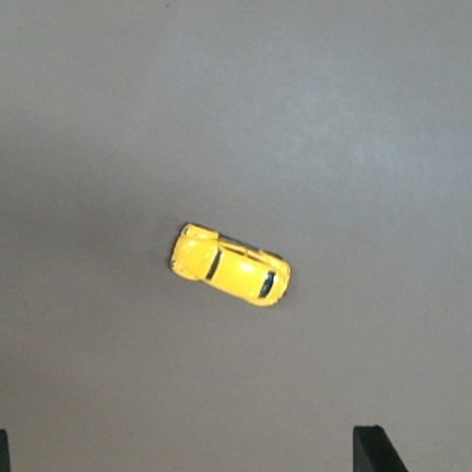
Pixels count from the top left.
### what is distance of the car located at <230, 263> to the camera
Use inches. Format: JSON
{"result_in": 19.2}

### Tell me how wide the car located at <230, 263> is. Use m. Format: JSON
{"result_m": 0.044}

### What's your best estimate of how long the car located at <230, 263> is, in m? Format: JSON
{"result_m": 0.104}

